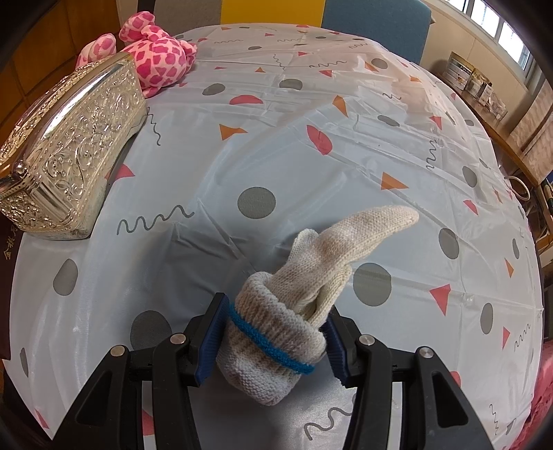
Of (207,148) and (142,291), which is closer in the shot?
(142,291)

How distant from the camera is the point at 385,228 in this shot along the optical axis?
0.090m

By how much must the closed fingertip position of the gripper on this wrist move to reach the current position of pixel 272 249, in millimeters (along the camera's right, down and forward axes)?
(-1, -32, 8)

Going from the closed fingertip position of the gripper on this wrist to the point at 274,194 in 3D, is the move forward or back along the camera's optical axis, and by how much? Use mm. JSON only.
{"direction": "forward", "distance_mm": 26}

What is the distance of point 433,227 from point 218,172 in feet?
0.639

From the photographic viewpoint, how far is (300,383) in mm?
102

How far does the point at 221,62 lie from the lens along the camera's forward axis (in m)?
0.280

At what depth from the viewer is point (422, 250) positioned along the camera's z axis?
142 mm

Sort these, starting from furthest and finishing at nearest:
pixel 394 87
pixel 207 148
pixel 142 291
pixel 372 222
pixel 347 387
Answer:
pixel 394 87
pixel 207 148
pixel 142 291
pixel 372 222
pixel 347 387

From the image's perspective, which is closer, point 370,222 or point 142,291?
point 370,222

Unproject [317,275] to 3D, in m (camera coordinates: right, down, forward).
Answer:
(0.020, 0.015, 0.090)

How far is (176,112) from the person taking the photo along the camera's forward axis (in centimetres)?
19.6

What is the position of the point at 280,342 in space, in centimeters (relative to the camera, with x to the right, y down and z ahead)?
(0.4, 4.3, 8.4)

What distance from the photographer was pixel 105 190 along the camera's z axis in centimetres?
13.9

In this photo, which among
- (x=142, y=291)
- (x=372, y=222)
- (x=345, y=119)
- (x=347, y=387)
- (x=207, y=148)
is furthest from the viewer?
(x=345, y=119)

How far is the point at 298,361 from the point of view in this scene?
8.3cm

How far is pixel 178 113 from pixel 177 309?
211 mm

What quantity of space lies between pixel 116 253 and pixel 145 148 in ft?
0.366

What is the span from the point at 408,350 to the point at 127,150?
0.298m

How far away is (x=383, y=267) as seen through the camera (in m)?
0.135

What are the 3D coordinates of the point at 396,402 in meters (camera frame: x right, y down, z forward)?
(0.084, 0.107, 0.093)

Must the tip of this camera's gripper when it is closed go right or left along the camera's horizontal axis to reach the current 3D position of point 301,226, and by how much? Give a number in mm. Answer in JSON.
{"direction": "right", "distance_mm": 19}

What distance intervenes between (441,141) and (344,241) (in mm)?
262

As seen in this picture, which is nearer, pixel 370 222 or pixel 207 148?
pixel 370 222

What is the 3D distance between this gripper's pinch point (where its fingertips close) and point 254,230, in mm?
48

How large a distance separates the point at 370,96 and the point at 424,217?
0.627 ft

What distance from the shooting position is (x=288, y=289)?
91 millimetres
